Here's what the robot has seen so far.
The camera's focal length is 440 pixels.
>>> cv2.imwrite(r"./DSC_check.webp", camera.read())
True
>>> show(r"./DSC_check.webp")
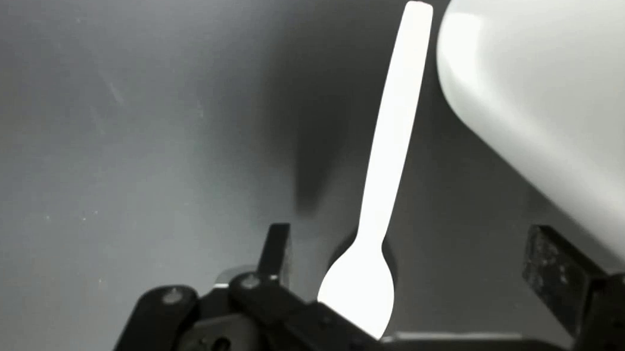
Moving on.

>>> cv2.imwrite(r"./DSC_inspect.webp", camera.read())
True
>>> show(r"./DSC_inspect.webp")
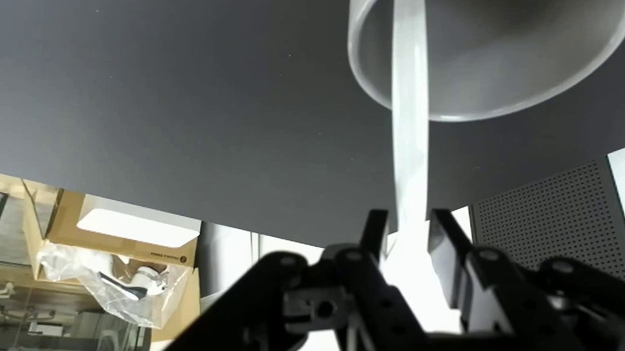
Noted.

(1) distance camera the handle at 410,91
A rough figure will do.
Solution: About 15cm from the camera.
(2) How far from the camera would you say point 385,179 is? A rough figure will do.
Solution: About 52cm.
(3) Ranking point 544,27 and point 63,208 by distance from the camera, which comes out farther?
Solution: It's point 63,208.
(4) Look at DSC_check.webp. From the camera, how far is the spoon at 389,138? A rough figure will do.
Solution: It's roughly 17cm from the lens.
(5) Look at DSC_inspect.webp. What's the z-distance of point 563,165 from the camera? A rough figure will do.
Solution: 48cm, roughly.
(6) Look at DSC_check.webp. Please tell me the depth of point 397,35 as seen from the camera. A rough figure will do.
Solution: It's 16cm away.
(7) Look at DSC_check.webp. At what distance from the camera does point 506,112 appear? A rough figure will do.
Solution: It's 10cm away.
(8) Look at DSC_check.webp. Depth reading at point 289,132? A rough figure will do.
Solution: About 17cm.
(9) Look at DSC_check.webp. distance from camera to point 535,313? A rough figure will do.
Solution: About 19cm.
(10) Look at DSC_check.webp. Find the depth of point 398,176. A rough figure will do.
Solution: Somewhere near 17cm.
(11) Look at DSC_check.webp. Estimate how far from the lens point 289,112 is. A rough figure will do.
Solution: Point 289,112 sits about 17cm away.
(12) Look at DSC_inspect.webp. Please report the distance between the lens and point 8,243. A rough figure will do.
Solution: About 375cm.
